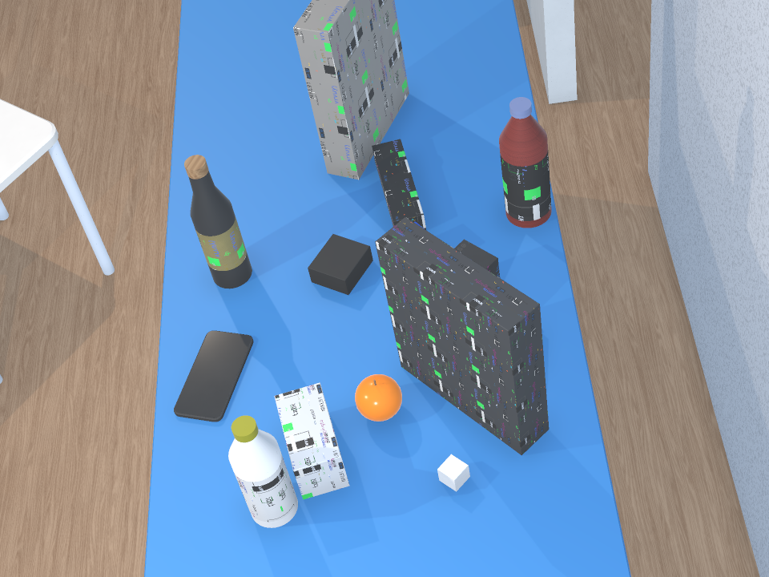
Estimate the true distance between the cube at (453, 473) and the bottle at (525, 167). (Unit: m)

~0.46 m

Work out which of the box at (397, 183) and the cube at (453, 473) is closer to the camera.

The cube

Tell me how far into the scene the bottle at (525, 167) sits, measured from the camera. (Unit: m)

~1.86 m

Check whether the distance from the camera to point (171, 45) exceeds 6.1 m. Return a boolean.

False

